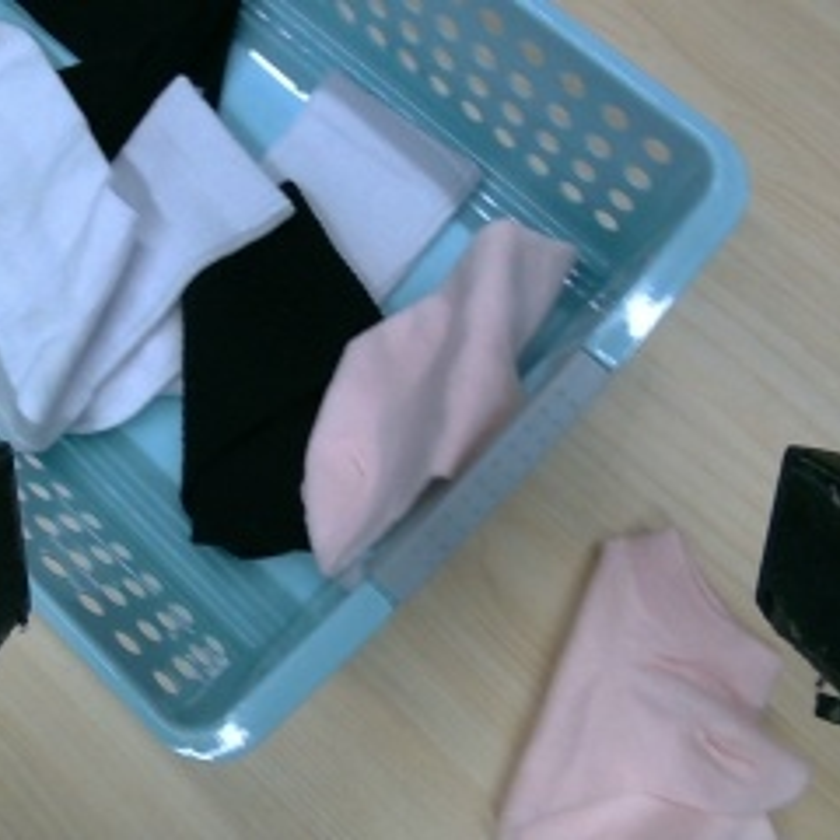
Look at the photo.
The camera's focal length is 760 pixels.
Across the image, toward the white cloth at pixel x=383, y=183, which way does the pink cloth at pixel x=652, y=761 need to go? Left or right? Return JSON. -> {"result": "left"}
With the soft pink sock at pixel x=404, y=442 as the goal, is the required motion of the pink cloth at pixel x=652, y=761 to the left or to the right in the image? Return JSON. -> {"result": "left"}
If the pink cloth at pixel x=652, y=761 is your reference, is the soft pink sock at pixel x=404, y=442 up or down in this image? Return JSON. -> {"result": "up"}
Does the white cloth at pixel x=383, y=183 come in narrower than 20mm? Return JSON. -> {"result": false}
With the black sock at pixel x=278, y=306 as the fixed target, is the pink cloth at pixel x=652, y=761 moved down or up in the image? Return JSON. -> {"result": "up"}
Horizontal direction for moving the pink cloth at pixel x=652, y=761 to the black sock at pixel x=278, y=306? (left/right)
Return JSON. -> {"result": "left"}
